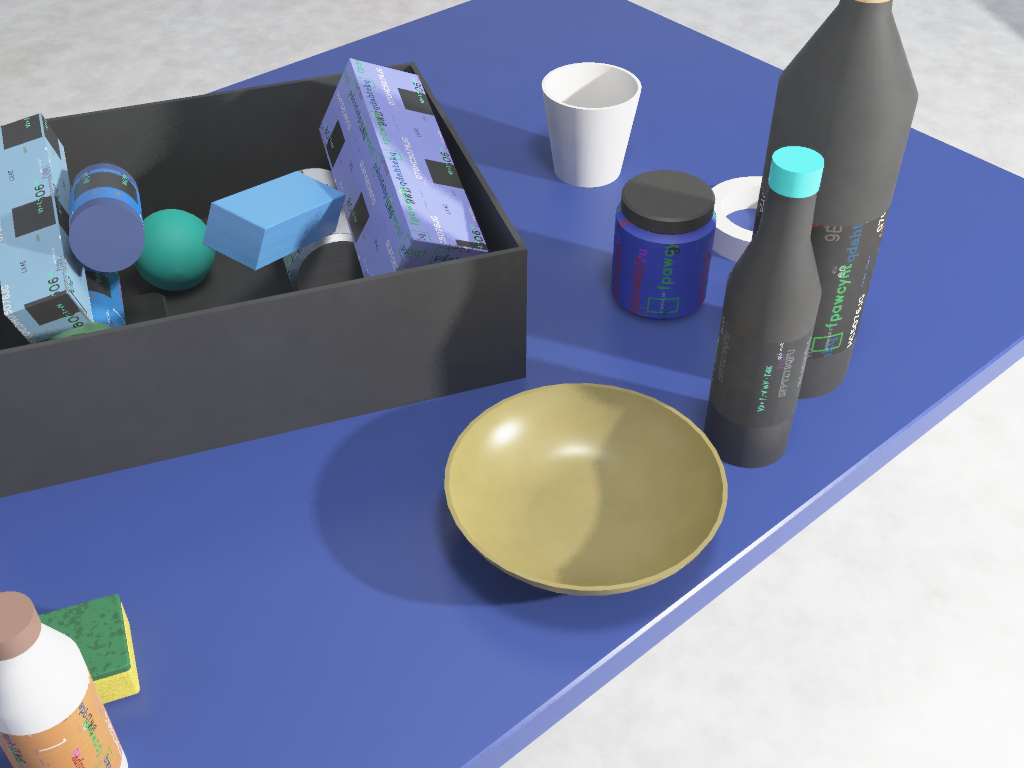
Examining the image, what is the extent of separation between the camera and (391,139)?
0.869 m

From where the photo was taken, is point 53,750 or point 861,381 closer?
point 53,750

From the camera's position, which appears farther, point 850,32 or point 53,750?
point 850,32

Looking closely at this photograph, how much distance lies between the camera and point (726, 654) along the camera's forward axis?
1580 millimetres

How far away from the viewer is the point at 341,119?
925 millimetres

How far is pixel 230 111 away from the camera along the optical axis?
97.5 cm

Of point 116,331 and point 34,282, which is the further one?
point 34,282

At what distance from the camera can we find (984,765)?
145.5 cm

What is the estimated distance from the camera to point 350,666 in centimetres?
68.3

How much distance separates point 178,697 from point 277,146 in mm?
523

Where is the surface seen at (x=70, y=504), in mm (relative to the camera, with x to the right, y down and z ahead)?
(-301, 82, 780)

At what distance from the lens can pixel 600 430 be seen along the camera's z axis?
80.9 centimetres

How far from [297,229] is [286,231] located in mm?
16

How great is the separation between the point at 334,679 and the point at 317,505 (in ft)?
0.461

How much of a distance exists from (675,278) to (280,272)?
334mm

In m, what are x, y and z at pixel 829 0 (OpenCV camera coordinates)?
(0.885, -1.069, 3.181)

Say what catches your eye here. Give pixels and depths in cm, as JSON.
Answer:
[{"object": "block", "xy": [273, 219], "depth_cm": 79.0}, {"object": "cup", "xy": [589, 131], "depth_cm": 102.6}]

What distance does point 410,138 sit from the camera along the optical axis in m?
0.883
